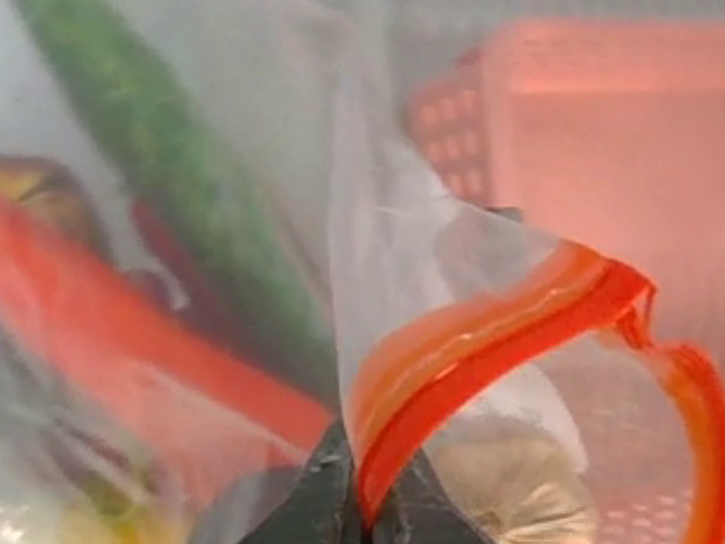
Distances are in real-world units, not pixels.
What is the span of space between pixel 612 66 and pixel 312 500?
35.5 cm

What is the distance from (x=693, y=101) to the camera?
1.615 ft

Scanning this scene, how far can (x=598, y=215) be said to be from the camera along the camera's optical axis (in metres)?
0.464

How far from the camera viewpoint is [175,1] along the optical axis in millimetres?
381

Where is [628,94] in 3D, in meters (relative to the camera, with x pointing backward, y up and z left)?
(-0.473, 0.084, -0.126)

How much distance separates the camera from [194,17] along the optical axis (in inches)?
15.13

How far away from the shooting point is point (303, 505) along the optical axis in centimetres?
10.8

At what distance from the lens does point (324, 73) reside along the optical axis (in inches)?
16.04

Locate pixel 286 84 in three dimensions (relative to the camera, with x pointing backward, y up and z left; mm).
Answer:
(-403, 74, 30)

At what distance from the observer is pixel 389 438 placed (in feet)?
0.364

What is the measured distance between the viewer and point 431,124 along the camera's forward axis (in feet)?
1.358

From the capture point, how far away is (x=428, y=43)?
42.9 cm

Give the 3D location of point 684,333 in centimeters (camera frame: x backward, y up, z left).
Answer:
(-48.4, -3.0, -15.7)
